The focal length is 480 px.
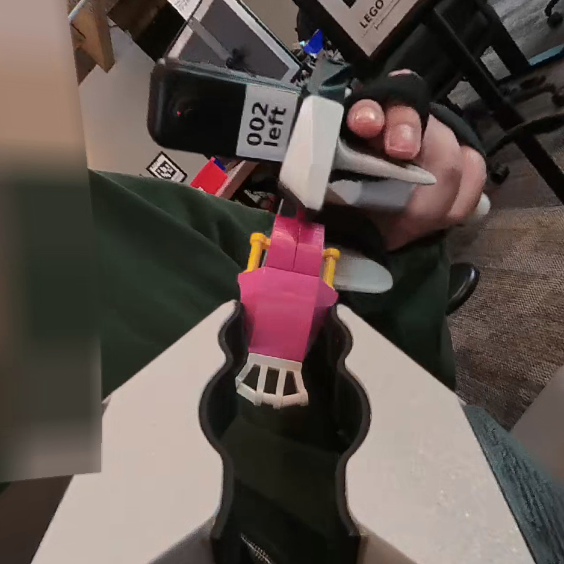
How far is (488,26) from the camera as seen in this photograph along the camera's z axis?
1.906 metres

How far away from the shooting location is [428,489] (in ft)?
0.237

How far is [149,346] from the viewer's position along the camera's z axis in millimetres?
332

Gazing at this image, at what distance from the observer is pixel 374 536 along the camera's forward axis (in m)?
0.065

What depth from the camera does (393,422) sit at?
3.42 inches

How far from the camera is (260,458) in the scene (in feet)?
1.010

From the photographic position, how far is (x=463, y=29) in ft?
6.312

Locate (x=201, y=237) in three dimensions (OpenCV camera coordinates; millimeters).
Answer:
(-66, -30, 411)

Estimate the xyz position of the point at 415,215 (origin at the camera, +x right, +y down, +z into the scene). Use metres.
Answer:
(0.070, -0.030, 0.261)

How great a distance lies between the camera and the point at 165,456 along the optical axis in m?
0.080

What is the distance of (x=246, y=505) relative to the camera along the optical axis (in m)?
0.294
